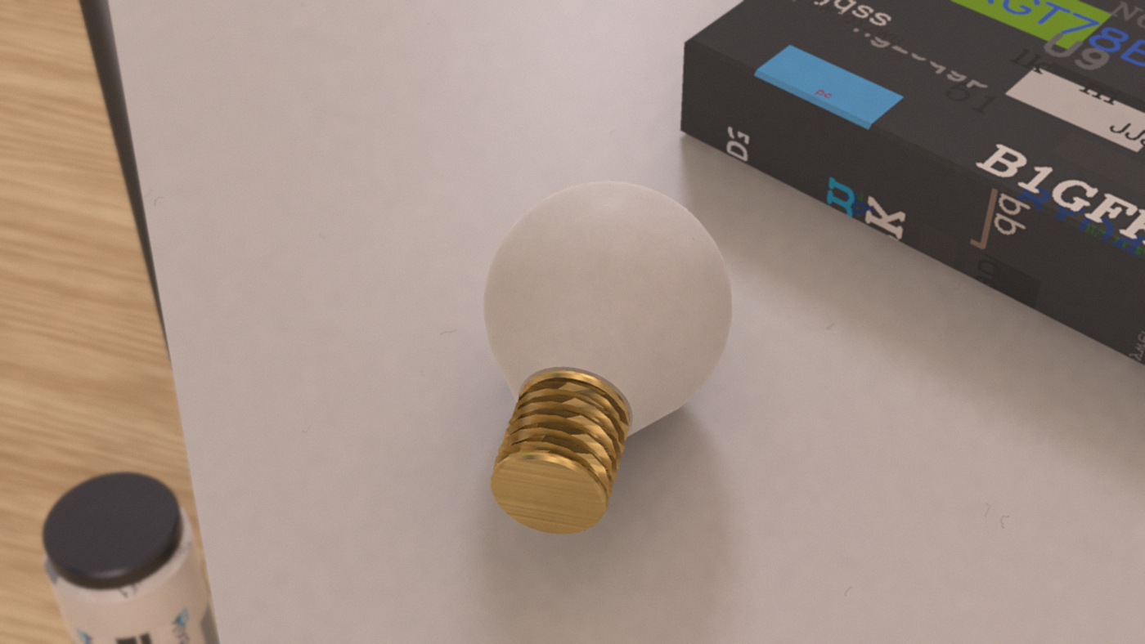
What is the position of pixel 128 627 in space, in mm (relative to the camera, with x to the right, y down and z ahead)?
(-238, 164, 897)

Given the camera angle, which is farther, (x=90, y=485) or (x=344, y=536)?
(x=90, y=485)

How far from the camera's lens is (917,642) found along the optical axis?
23.4cm

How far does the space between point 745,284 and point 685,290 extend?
0.048 metres

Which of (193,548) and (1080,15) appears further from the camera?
(193,548)

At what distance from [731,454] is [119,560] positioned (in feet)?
2.225

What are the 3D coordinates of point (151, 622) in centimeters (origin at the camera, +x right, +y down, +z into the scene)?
(-22.7, 16.2, 90.1)

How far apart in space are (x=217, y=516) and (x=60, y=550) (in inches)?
26.45

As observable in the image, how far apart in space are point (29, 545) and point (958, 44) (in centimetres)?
86.5

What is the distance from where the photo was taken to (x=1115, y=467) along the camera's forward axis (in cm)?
25.7

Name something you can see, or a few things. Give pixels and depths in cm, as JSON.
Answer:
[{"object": "bulb", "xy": [596, 340], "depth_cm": 23.6}]

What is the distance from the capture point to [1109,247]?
26.3cm

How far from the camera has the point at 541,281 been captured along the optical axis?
240mm

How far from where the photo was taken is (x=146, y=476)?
0.917m

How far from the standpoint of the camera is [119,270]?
4.009ft

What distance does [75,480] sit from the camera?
107.7 centimetres

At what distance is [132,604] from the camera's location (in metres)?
0.885

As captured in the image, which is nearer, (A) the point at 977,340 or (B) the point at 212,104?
(A) the point at 977,340
